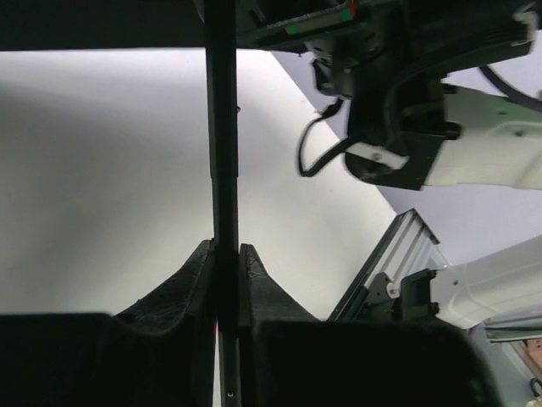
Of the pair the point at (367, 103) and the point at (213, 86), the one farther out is the point at (367, 103).
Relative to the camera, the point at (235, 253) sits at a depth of 119mm.
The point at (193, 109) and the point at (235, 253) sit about 482mm from each other.
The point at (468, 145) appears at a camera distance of 261mm.
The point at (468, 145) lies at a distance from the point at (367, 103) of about 76mm.
